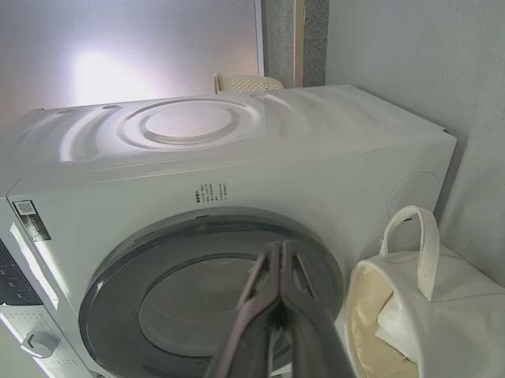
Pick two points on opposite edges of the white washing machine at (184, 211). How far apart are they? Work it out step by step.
Actual size ≈ 91.4 cm
Endpoints: (14, 335), (356, 88)
Size in the image = sqrt((356 - 14)^2 + (335 - 88)^2) = 422 px
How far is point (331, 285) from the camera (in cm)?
59.7
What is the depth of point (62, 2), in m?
1.00
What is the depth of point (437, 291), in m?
0.48
